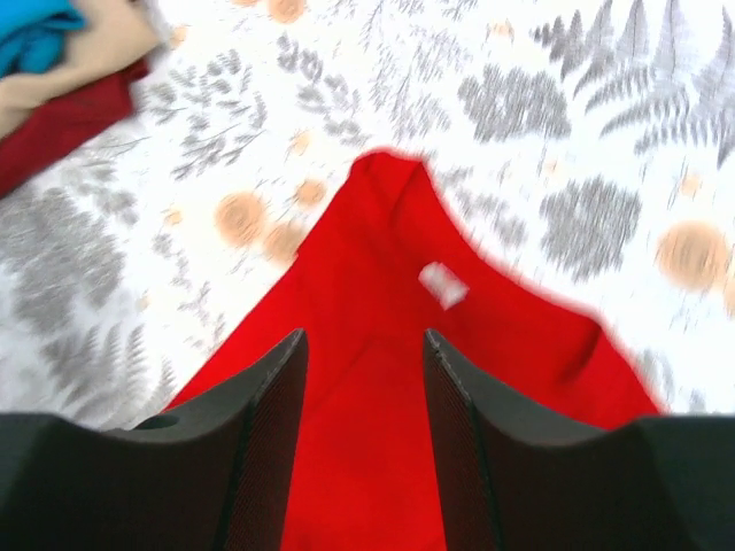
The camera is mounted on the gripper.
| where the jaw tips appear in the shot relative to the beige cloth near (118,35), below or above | below |
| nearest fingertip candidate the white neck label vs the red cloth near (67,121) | white neck label |
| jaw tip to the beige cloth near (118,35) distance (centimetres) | 30.7 |
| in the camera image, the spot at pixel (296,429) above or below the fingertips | below |
